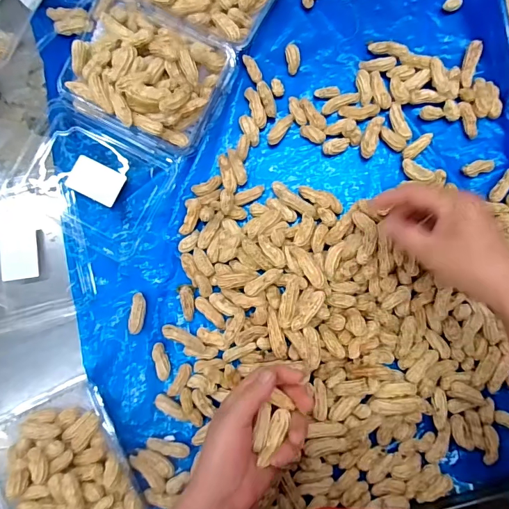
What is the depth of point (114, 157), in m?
0.453
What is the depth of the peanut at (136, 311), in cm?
44.6
